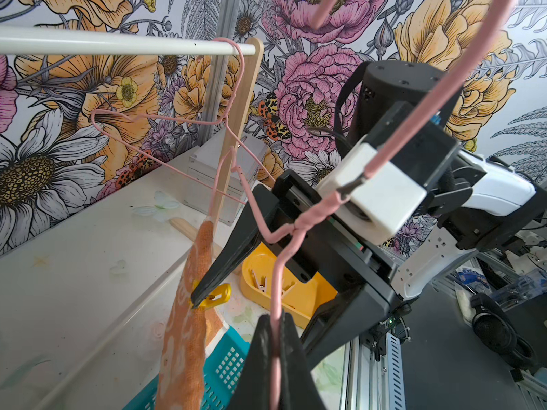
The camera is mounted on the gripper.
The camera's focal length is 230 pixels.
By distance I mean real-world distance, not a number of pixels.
Pixel [500, 131] to pixel [522, 374], how far? Tell me briefly.
Straight-line distance, pixel [500, 131] to pixel [522, 374]: 66.7 centimeters.
Quick one: depth of pixel [522, 374]? Answer in a sentence.
Seen from the camera, pixel [522, 374] lies at a depth of 67.4 centimeters.
From the camera, how far is pixel [134, 144]? Tell me briefly.
Looking through the camera, pixel [134, 144] is about 63.3 centimeters away.
the depth at pixel [145, 210]? Answer in a sentence.
Seen from the camera, pixel [145, 210] lies at a depth of 63.1 centimeters.
Depth reading at pixel [88, 50]? Answer in a sentence.
From where the picture was taken, pixel [88, 50] is about 15.4 centimeters away.
i need the depth for pixel [500, 131]
Tell me briefly.
Along the camera's viewing axis, pixel [500, 131] is 60.5 centimeters out.
Give the depth of pixel [173, 75] relative to the camera. Answer in a sentence.
The estimated depth of pixel [173, 75] from the camera is 63.7 centimeters.
